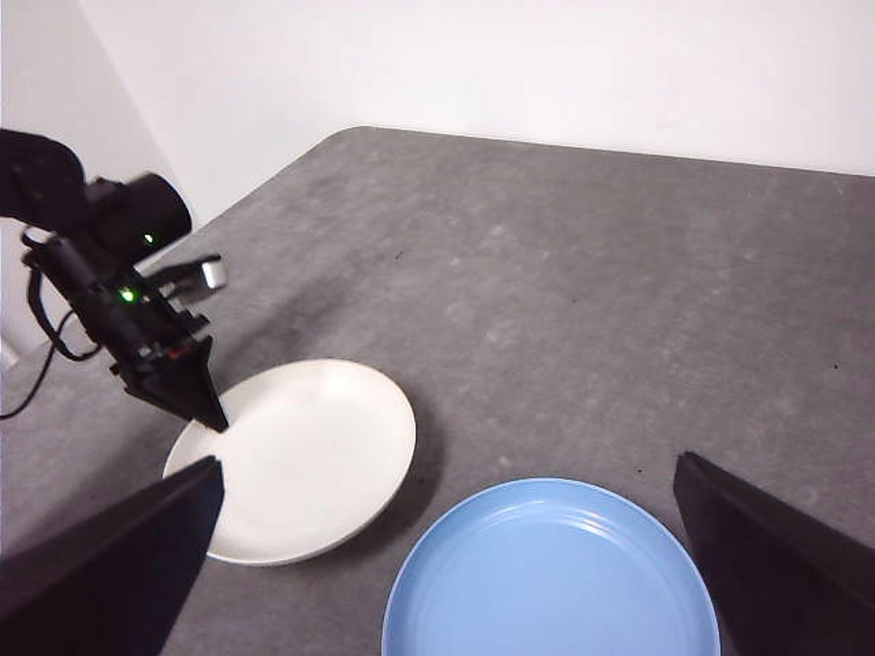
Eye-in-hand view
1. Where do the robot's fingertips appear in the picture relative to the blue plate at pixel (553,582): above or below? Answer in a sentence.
In the picture, the robot's fingertips are above the blue plate at pixel (553,582).
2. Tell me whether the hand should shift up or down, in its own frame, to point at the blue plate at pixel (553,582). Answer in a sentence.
You'd move down.
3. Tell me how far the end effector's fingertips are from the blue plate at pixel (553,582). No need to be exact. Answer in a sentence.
The gap is 324 mm.
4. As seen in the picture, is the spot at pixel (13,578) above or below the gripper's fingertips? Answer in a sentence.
The spot at pixel (13,578) appears below the gripper's fingertips in the picture.
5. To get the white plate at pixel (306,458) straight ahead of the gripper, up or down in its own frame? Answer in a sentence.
You'd move down.
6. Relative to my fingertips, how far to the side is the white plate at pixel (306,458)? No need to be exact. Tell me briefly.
Looks like 119 mm to the left.
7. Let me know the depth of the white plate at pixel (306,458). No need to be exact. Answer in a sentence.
It's 518 mm away.
